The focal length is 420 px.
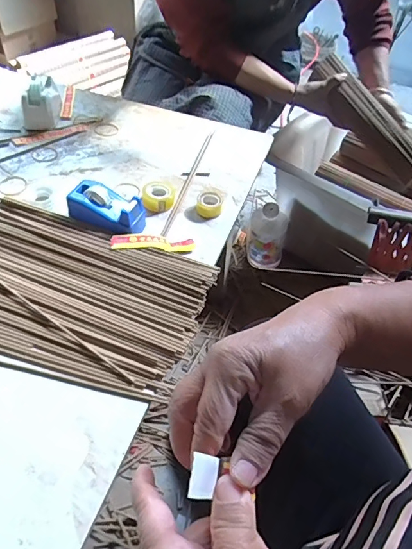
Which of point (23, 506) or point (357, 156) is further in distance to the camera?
point (357, 156)

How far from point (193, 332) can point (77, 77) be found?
3.222 feet

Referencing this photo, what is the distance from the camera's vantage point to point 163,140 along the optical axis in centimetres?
75.3

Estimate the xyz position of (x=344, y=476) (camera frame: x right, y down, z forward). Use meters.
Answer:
(0.137, 0.200, 0.421)

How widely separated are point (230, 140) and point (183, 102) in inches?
6.34

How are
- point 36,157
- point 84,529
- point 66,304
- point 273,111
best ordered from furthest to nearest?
1. point 273,111
2. point 36,157
3. point 66,304
4. point 84,529

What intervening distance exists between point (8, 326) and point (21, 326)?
15 millimetres

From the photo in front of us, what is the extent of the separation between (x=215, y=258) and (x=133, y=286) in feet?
0.392

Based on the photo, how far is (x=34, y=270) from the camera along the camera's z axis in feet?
1.727

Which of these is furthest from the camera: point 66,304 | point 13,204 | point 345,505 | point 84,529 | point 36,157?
point 36,157

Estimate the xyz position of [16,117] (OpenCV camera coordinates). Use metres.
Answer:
(-0.346, -0.286, 0.774)

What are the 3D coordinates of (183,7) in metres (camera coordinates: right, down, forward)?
(-0.044, -0.532, 0.844)

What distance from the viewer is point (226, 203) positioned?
65.1cm

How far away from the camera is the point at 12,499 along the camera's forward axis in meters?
0.366

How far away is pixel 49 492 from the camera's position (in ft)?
1.220

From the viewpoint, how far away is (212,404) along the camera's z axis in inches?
9.16

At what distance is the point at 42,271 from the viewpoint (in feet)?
1.727

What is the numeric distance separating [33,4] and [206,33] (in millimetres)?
1334

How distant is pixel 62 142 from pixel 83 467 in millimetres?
554

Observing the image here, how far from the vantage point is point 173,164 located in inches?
27.77

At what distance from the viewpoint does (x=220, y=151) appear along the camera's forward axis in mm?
741

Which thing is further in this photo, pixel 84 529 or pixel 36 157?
pixel 36 157

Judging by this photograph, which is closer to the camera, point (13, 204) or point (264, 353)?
point (264, 353)
